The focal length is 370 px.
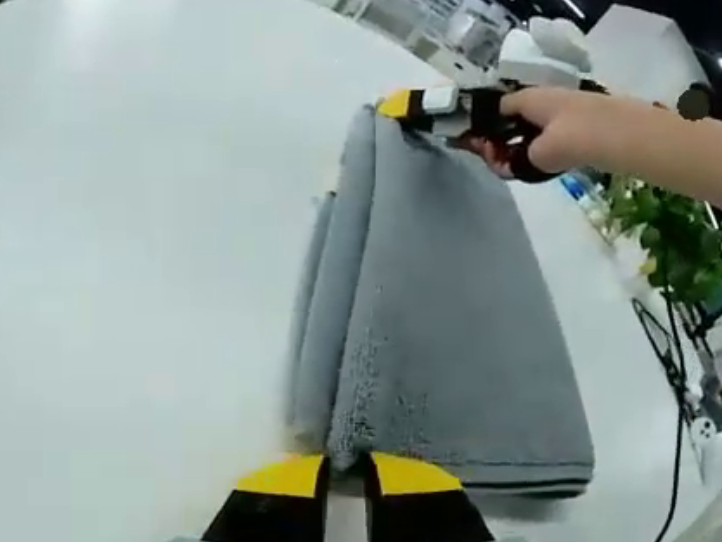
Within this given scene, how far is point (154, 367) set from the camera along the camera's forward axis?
110 mm

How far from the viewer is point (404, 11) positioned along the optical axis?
7.127 feet

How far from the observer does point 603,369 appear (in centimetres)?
30.8

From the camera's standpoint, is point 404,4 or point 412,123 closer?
point 412,123

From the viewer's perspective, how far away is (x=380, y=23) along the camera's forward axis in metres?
2.226

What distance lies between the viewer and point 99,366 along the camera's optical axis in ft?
0.322

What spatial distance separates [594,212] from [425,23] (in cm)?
219.0

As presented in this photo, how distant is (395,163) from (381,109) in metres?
0.093

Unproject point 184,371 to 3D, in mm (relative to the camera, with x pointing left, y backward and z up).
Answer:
(62, -116, -35)

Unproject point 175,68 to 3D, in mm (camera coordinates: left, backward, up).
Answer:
(149, -237, 166)

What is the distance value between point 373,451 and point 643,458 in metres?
0.344

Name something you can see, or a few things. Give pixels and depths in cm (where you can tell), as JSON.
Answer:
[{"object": "black cable", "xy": [677, 458]}, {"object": "green plant", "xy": [674, 238], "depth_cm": 56.2}, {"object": "white table", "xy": [64, 215], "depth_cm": 12.0}, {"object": "grey towel", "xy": [438, 310], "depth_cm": 17.5}]

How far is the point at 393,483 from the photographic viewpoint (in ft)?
0.280

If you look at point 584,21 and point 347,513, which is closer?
point 347,513

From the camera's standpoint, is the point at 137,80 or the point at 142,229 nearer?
the point at 142,229

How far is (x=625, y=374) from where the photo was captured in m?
0.342

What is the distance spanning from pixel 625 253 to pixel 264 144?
2.833 feet

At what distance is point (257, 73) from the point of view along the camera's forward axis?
300mm
